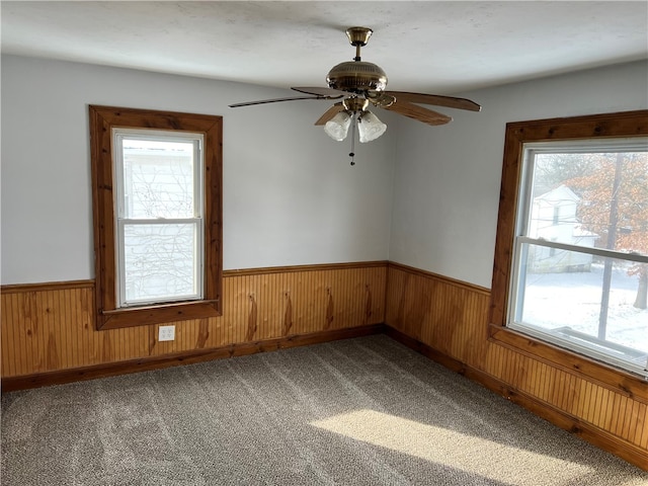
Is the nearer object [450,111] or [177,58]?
[177,58]

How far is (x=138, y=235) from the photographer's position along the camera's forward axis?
3604 mm

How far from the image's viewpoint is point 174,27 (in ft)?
7.61

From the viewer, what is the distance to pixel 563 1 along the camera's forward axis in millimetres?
1802

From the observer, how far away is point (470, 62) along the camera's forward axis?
9.15 ft

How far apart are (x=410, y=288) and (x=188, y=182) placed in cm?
228

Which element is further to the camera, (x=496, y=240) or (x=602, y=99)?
(x=496, y=240)

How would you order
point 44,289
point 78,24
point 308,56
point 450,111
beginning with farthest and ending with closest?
1. point 450,111
2. point 44,289
3. point 308,56
4. point 78,24

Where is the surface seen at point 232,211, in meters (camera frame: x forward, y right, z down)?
(3.94, -0.78, -0.27)

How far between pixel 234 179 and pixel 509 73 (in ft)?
7.36

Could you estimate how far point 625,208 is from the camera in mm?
2785

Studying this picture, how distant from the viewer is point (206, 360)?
3.98 metres

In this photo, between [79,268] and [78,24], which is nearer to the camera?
[78,24]

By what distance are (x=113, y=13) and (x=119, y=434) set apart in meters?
2.35

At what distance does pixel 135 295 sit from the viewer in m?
3.66

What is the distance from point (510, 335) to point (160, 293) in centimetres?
276

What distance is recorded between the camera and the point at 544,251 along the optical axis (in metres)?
3.28

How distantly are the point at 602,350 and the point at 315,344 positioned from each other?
2430 mm

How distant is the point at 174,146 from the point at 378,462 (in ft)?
8.88

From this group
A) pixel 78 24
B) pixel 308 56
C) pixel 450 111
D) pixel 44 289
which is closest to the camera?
pixel 78 24

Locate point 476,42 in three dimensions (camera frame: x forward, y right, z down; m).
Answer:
(2.37, 0.78, -1.03)

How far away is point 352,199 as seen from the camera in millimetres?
4527

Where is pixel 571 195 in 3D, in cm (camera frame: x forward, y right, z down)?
(309, 165, -31)
